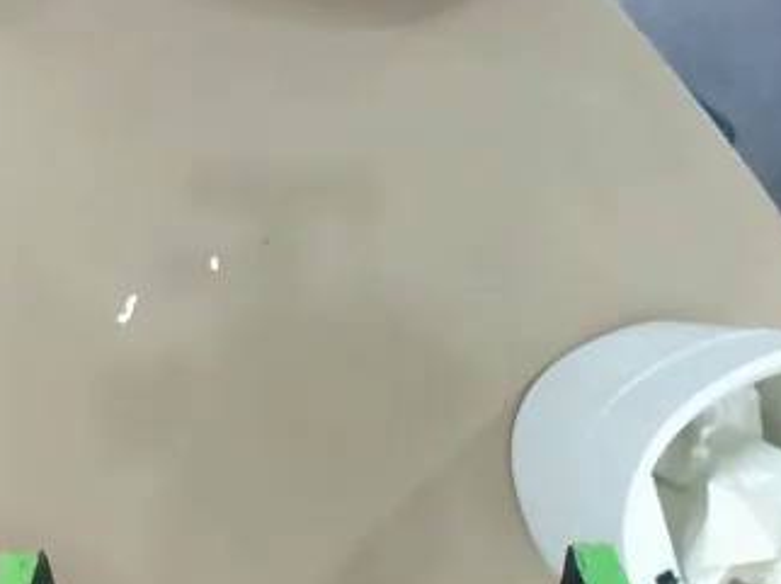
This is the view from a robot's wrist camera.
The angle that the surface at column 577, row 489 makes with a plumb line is 2 deg.
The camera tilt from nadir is 9 deg.
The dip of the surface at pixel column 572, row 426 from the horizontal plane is 88 deg.
